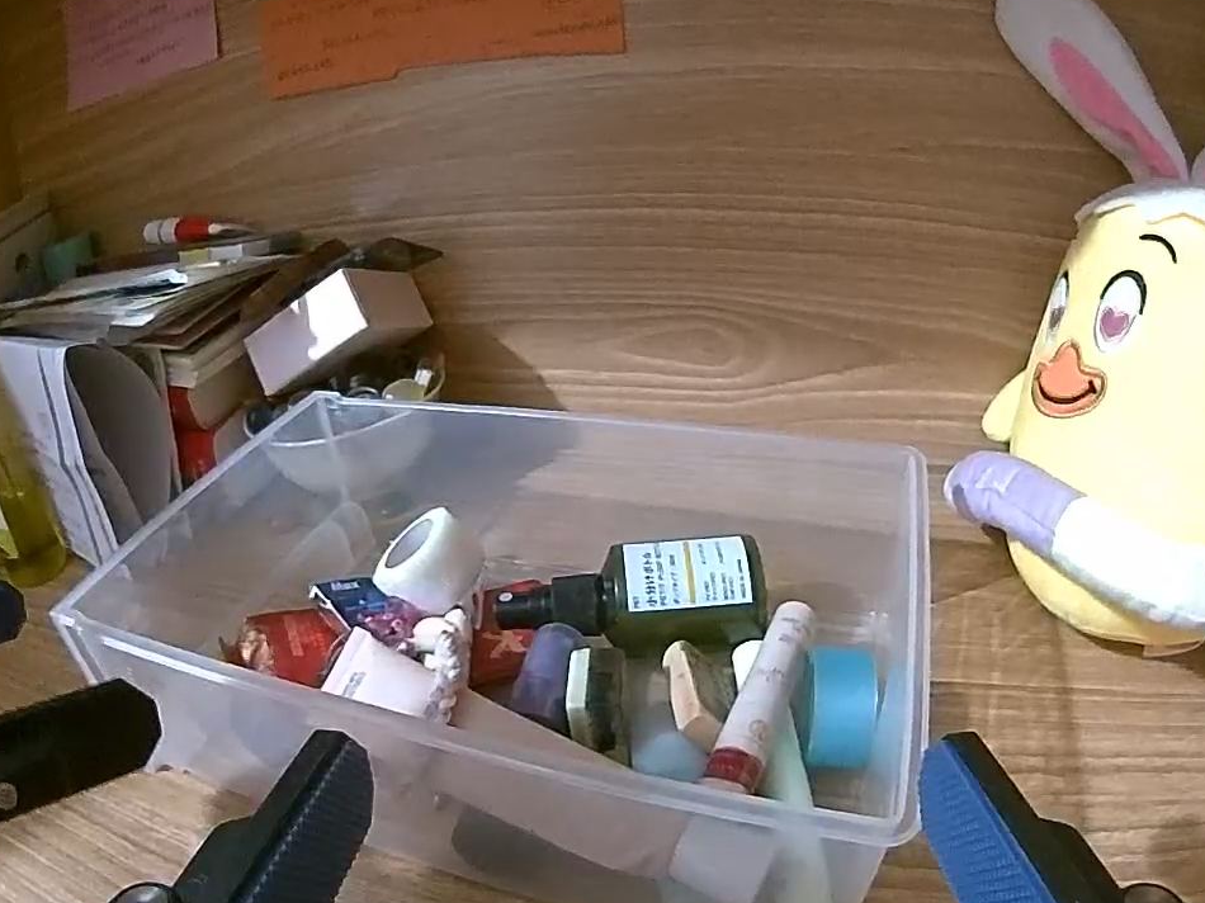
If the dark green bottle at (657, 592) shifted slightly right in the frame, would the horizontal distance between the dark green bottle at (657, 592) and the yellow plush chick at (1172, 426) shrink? Yes.
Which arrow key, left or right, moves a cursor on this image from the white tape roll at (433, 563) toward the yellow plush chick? Right.
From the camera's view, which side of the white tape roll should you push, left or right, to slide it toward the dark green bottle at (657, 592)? Left.
